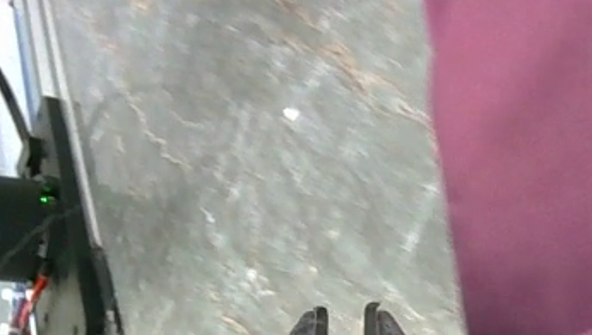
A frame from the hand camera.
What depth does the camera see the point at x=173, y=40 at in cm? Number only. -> 36.2
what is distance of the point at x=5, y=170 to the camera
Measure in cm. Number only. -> 61.2
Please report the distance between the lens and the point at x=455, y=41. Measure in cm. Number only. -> 16.1
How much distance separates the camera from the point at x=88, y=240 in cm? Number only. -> 42.3
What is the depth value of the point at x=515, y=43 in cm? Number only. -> 14.7
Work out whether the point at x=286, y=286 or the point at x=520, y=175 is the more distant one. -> point at x=286, y=286
